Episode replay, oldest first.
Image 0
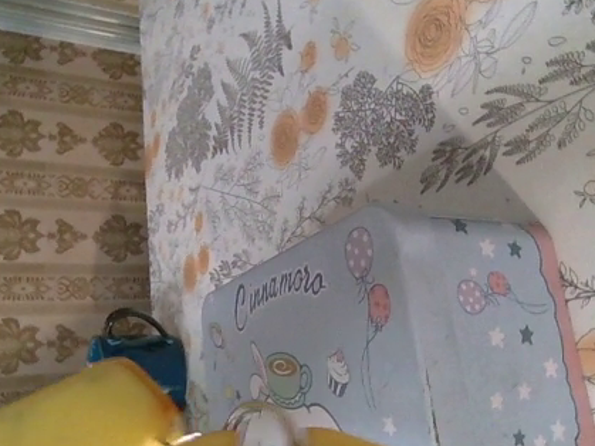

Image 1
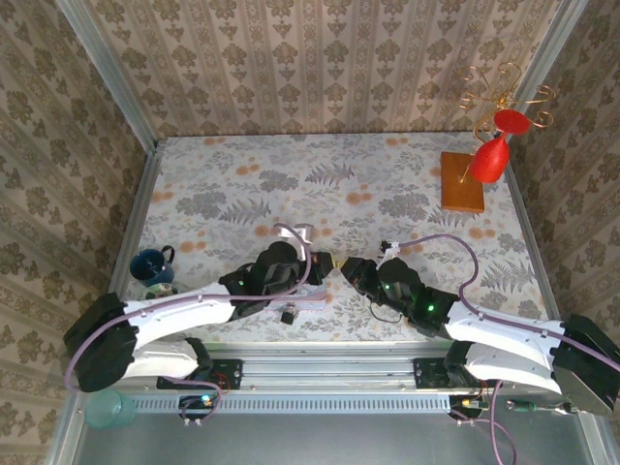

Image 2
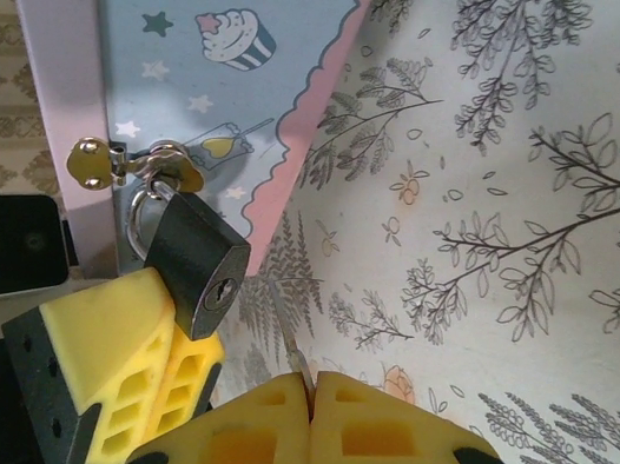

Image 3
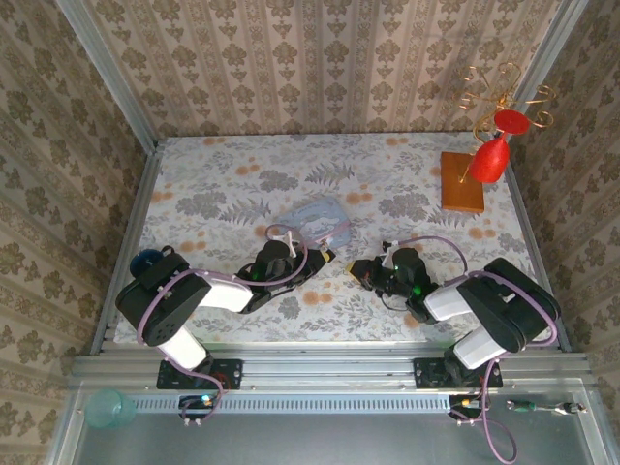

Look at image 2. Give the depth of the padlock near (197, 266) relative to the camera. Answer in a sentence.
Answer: It's 12 cm away.
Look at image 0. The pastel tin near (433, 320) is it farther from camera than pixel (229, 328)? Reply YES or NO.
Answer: NO
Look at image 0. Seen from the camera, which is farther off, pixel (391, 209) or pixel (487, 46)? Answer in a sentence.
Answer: I think pixel (487, 46).
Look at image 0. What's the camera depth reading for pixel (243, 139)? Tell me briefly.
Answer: Somewhere near 45 cm.
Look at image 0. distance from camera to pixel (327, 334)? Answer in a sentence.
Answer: It's roughly 20 cm from the lens.
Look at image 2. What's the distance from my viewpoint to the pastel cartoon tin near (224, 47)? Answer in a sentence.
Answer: The depth is 12 cm.
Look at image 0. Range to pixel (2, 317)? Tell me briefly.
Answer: Roughly 66 cm.
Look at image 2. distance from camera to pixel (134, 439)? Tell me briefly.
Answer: 14 cm.
